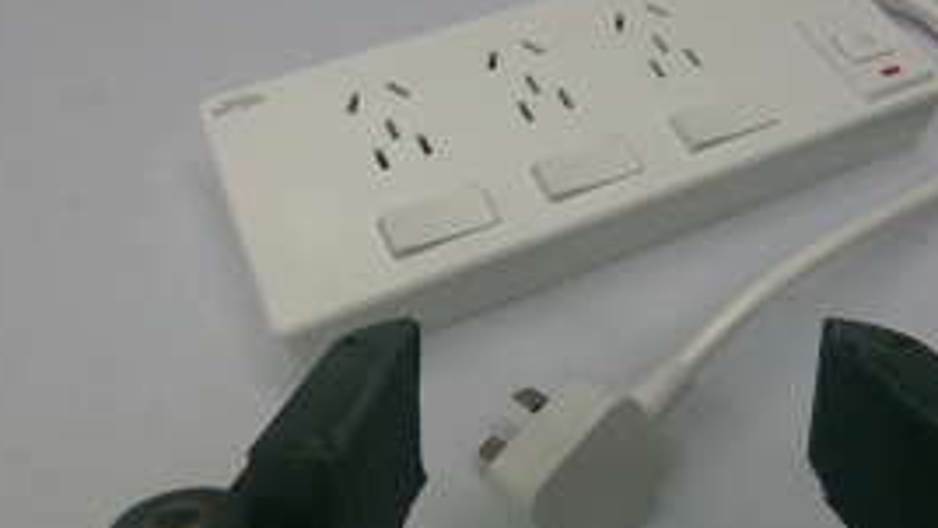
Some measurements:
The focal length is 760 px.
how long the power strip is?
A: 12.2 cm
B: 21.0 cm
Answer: B: 21.0 cm
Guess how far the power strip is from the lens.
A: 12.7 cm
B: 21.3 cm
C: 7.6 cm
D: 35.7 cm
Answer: B: 21.3 cm
